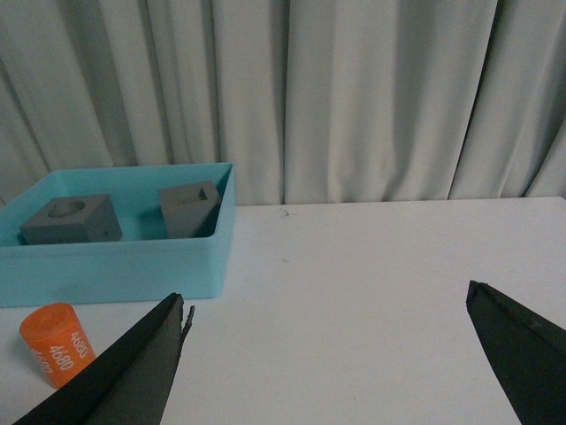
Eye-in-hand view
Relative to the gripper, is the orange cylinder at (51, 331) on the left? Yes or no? Yes
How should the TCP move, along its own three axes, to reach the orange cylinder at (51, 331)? Left by 8.9 in / down by 7.4 in / forward by 6.0 in
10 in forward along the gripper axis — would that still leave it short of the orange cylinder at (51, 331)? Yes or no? No
